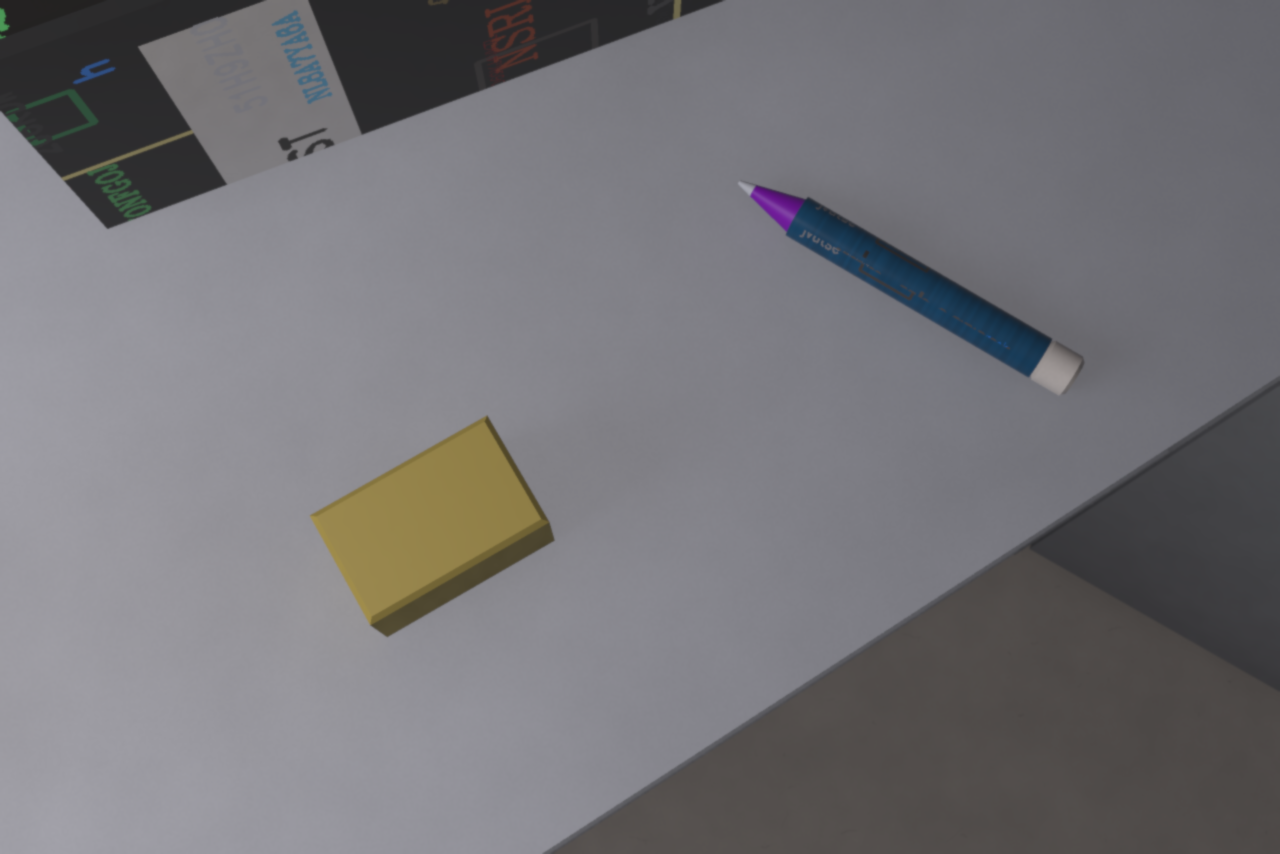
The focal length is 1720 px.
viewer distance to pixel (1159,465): 72.4 centimetres
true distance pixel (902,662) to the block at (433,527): 61.3 centimetres
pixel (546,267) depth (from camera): 41.9 centimetres
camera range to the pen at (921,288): 40.7 centimetres
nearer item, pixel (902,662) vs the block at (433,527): the block at (433,527)
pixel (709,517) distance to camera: 40.5 centimetres
